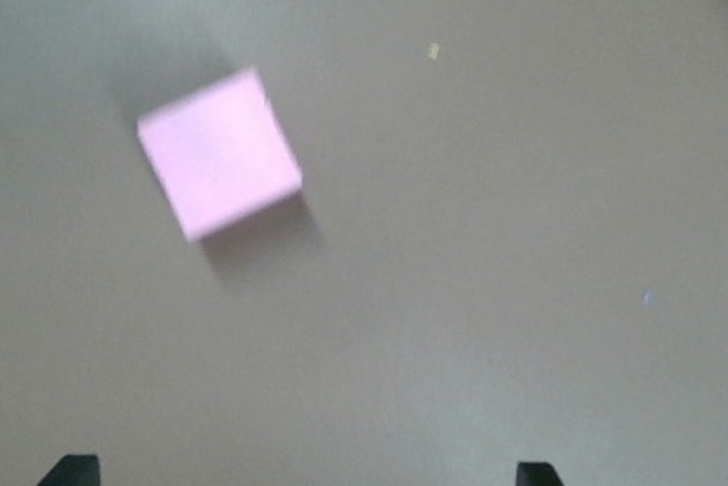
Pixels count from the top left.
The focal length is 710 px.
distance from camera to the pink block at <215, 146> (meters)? 0.340 m
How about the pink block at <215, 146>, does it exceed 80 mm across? no
